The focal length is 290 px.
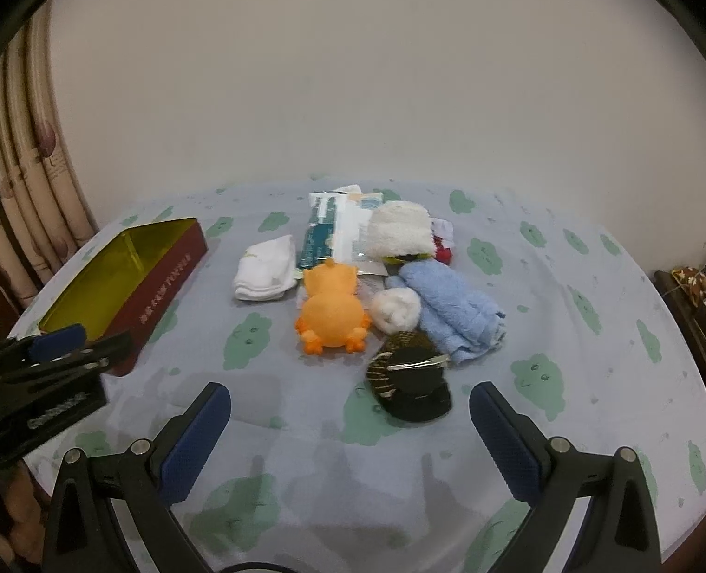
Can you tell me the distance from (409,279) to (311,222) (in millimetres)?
130

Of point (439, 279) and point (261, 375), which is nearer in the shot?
point (261, 375)

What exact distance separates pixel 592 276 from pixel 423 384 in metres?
0.317

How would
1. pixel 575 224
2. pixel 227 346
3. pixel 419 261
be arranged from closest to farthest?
pixel 227 346 → pixel 419 261 → pixel 575 224

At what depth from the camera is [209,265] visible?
13.37 inches

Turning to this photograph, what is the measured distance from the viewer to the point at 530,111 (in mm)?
365

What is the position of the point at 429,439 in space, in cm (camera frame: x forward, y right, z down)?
(16.7, 5.1, 10.1)

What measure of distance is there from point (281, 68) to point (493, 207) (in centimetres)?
44.1

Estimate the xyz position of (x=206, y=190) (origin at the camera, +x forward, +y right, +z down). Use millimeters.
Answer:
(557, -325, -219)

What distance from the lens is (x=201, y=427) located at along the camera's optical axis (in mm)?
76

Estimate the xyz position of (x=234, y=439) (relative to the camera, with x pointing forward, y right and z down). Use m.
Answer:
(0.169, -0.084, 0.107)

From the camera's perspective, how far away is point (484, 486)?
0.446ft

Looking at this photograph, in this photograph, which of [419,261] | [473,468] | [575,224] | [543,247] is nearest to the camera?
[473,468]

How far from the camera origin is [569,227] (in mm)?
394

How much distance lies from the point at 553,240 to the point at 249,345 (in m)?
0.437

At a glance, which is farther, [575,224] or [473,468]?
[575,224]

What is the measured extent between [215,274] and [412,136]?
38.9 cm

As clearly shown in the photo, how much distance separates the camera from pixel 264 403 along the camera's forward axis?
19.3 centimetres

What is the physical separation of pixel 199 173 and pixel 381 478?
64.5 centimetres

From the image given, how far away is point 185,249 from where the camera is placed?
12.48 inches

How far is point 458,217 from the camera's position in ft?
1.323

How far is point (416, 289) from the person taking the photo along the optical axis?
0.805ft

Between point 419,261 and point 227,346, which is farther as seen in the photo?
point 419,261
